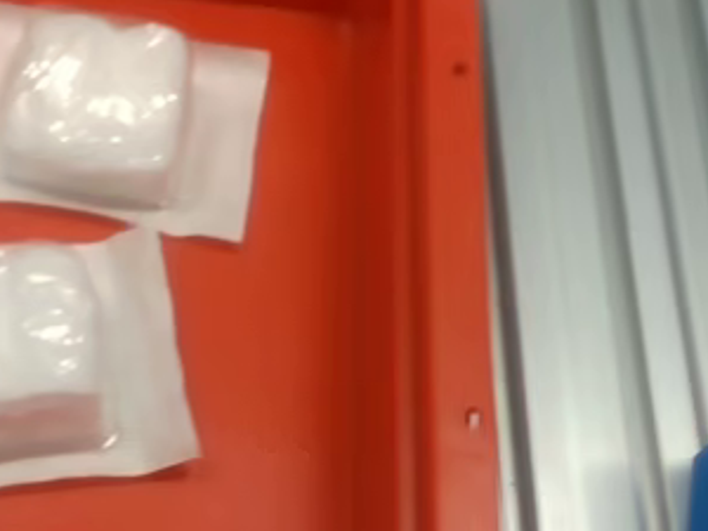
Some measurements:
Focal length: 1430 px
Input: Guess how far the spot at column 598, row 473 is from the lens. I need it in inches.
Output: around 16.3 inches
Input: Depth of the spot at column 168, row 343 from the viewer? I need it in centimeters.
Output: around 39.5 centimeters
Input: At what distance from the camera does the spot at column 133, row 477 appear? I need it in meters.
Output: around 0.385 meters
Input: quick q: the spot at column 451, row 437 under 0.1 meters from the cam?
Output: no
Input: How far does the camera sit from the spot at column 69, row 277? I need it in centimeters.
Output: around 37.8 centimeters
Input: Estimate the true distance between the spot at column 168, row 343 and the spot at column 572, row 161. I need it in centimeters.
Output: around 15.4 centimeters
